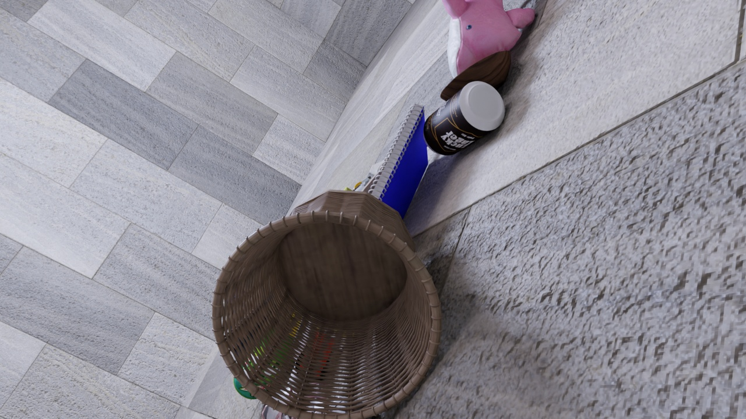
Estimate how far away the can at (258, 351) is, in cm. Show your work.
Edges: (293, 327), (243, 397)
Real span ≈ 17.1 cm
Span in the image = √((293 − 243)² + (397 − 327)²) = 86 px
Focal length ≈ 530 px
Depth = focal length × real span ÷ span in the image = 530 × 17.1 ÷ 86 = 105.4 cm
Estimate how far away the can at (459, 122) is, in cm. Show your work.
Edges: (426, 142), (500, 95)
Real span ≈ 12.7 cm
Span in the image = √((500 − 426)² + (142 − 95)²) = 88 px
Depth = focal length × real span ÷ span in the image = 530 × 12.7 ÷ 88 = 76.5 cm
